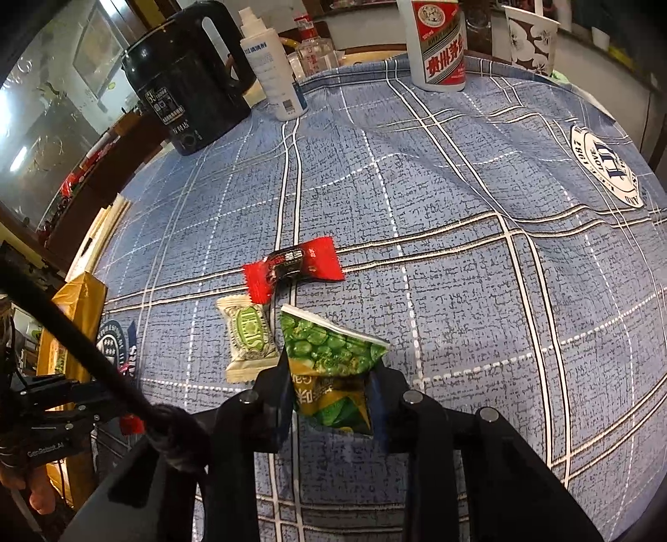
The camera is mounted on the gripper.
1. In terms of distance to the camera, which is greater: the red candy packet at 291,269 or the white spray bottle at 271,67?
the white spray bottle
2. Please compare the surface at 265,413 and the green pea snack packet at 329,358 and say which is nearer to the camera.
the surface at 265,413
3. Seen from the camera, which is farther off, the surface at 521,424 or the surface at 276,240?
the surface at 276,240
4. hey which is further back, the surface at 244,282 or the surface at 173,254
the surface at 173,254
